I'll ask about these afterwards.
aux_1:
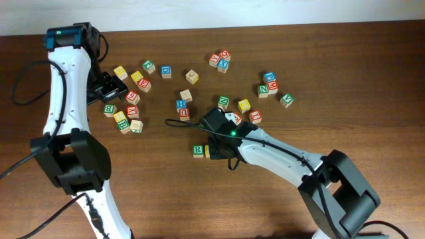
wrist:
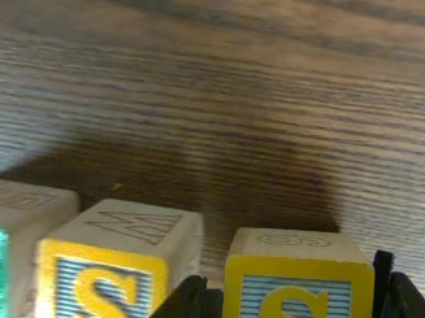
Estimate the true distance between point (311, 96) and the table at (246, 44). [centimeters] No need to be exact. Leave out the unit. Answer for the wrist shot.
2

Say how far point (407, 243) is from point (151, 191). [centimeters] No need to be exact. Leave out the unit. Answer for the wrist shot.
7

